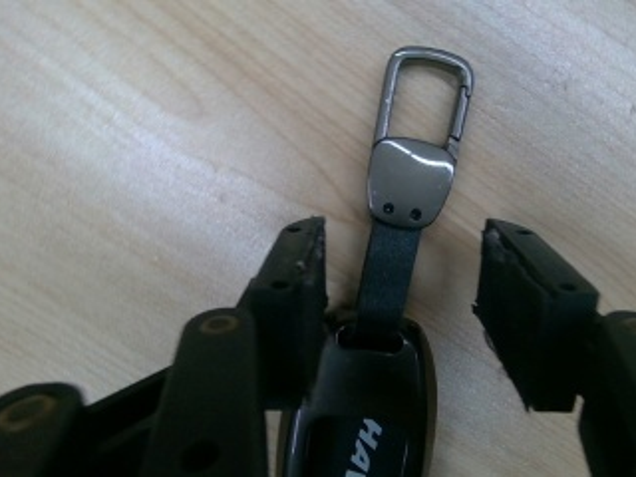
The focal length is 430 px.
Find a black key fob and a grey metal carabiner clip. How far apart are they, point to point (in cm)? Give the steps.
Black key fob: pixel (358, 430), depth: about 8.8 cm
Grey metal carabiner clip: pixel (412, 163), depth: about 10.4 cm
Offset across the image: about 5.8 cm
Depth offset = 10.4 - 8.8 = 1.6 cm
Total distance = sqrt(offset across the image^2 + depth offset^2) = sqrt(5.8^2 + 1.6^2) = 6.0 cm
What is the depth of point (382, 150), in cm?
10.3
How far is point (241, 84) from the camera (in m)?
0.108
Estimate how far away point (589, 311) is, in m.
0.070
